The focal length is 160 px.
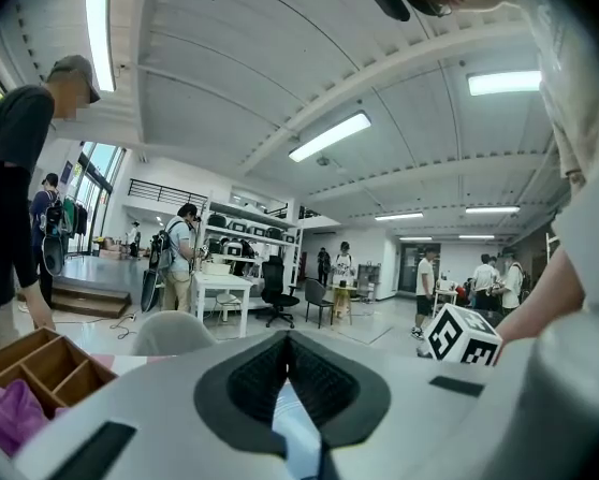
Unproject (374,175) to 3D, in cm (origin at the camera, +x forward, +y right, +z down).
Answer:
(301.3, 148.4, -128.7)

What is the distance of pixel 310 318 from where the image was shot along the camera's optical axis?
301.4cm

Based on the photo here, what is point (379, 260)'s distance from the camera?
18.081ft

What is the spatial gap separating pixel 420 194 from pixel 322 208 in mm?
2629

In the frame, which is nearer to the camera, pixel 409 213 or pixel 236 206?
pixel 236 206

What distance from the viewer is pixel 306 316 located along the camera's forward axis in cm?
288.5

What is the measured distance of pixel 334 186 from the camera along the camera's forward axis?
372.2cm

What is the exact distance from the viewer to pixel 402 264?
19.727 ft

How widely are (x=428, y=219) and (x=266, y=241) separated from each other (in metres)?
5.08

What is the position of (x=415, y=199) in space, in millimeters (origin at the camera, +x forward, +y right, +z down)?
(3580, 2897, -1046)

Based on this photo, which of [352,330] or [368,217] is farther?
[368,217]

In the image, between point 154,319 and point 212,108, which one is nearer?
point 154,319

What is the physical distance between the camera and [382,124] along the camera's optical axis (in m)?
1.78

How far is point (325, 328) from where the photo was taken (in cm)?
258.9

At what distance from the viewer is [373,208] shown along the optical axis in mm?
4665

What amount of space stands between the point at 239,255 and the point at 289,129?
2.10 meters

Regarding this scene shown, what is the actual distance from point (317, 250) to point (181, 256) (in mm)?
4523

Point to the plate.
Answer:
[293,424]
